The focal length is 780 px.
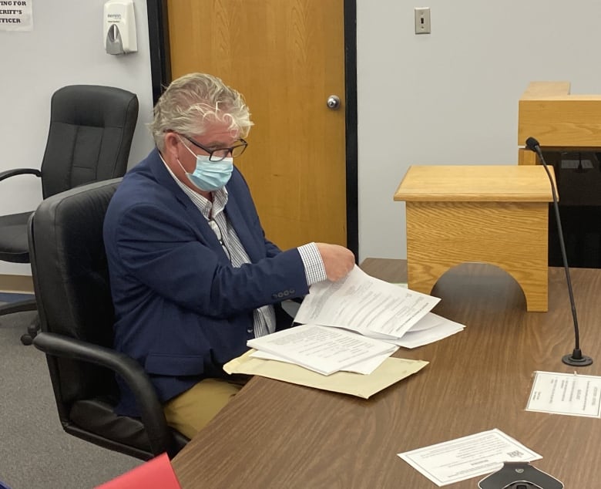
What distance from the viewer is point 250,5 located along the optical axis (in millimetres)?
3469

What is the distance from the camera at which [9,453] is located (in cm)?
246

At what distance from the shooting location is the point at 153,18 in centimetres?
357

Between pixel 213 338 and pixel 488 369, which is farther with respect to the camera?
pixel 213 338

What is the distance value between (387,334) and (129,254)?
545 mm

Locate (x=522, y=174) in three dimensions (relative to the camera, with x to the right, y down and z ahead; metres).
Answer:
(0.48, -0.15, 1.68)

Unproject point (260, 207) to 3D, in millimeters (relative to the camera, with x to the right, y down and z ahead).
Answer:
(-191, -177, 3705)

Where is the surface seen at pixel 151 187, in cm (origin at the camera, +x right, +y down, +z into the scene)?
(-31, -12, 165)

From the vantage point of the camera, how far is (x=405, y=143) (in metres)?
3.36

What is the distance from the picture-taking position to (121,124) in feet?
11.5

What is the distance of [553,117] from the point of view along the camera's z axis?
5.79 ft

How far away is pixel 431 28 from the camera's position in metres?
3.21

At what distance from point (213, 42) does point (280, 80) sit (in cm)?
37

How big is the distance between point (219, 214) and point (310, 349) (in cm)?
54

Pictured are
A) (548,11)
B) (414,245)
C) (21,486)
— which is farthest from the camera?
(548,11)

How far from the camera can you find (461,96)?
128 inches

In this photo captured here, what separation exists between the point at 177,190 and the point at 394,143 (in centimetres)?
184

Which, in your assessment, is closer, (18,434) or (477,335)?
(477,335)

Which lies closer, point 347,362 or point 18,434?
point 347,362

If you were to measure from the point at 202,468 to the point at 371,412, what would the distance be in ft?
0.91

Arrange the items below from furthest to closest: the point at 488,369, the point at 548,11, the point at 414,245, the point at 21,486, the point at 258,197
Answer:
1. the point at 258,197
2. the point at 548,11
3. the point at 21,486
4. the point at 414,245
5. the point at 488,369

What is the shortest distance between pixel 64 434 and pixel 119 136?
4.66 ft

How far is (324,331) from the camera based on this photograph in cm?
148
